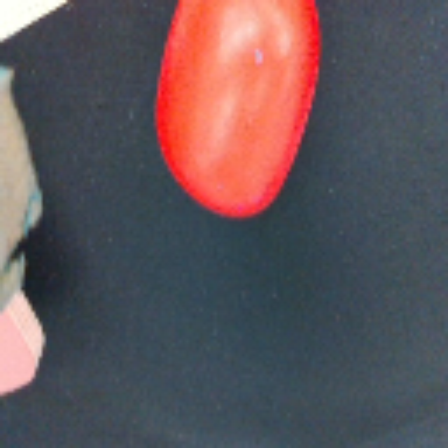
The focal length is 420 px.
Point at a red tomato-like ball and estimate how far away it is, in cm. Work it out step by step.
Position in the image: (239, 78)
Endpoints: (159, 108), (309, 108)
Size in the image = 309 - 159 = 150 px
Actual size ≈ 4.5 cm
Distance from the camera = focal length × actual size / size in the image = 420 × 4.5 / 150 = 12.6 cm
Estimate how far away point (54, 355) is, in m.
0.197
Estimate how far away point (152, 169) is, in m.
0.163
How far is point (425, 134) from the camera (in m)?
0.161
